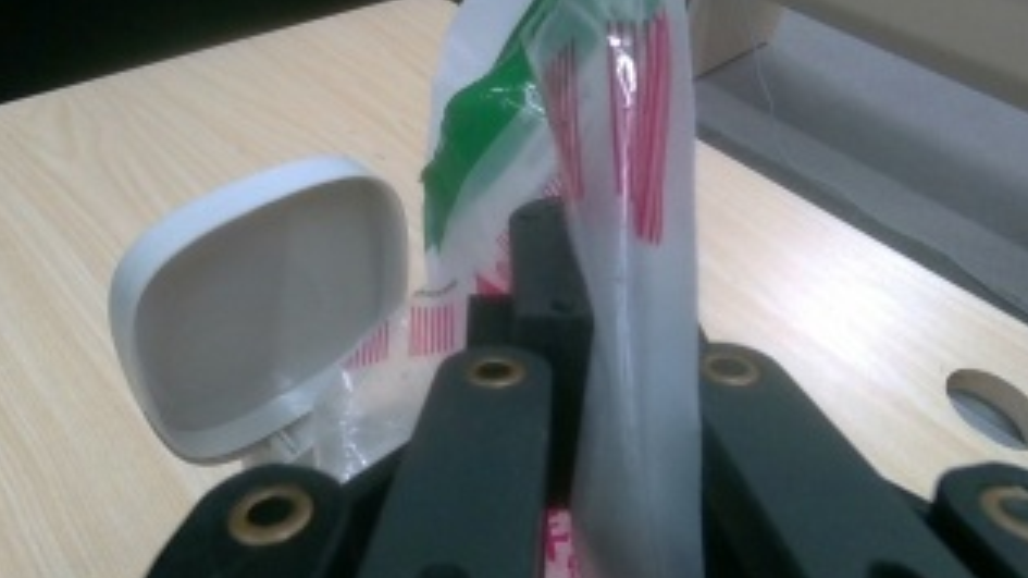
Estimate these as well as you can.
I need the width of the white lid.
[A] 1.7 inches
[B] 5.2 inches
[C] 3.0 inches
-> C
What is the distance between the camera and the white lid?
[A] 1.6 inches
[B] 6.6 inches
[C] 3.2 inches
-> B
